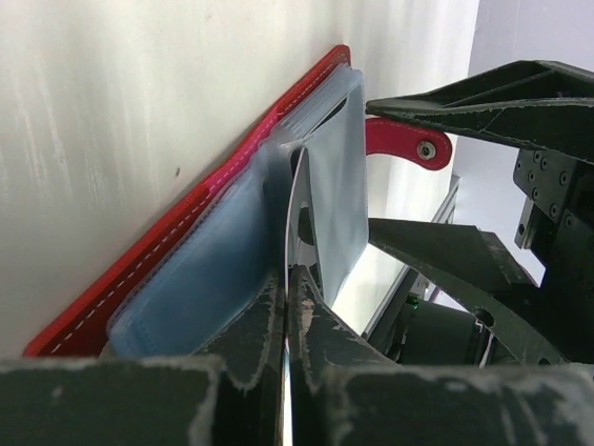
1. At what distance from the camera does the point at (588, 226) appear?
6.9 in
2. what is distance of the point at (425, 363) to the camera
14.6 in
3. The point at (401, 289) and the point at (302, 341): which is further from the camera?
The point at (401, 289)
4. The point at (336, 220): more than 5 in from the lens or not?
Yes
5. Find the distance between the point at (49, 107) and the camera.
3.1 in
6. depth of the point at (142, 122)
3.9 in
